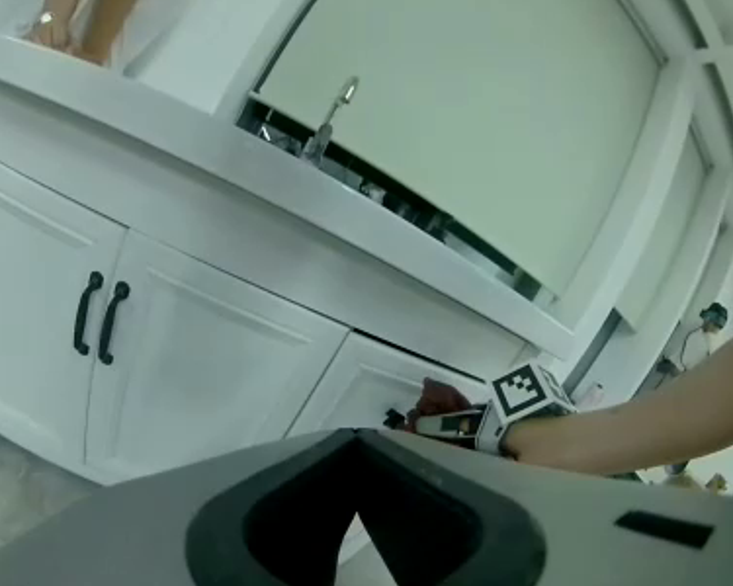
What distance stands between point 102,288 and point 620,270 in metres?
1.760

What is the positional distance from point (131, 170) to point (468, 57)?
1.082 metres

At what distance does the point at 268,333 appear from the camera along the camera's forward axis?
1.137 feet

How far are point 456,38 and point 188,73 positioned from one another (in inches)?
33.46

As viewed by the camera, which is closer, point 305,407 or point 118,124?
point 118,124

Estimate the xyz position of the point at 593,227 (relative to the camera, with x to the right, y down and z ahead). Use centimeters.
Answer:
(108.2, -30.7, 121.1)

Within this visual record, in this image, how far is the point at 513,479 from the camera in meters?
0.074

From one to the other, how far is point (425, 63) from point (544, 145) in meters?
0.572

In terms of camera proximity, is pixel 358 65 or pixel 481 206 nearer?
pixel 358 65

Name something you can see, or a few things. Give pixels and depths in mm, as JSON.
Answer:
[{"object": "cabinet", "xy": [206, 362], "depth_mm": 338}]

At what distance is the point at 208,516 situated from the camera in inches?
2.05

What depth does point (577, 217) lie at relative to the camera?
1.168m

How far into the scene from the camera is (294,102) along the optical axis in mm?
778

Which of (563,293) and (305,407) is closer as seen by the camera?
(305,407)

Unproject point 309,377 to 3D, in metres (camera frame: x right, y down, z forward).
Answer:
(-0.075, 0.115, 0.383)

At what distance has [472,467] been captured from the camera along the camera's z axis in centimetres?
8.3

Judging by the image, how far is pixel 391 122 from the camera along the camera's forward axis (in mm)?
860

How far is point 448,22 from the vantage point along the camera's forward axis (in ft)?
2.542
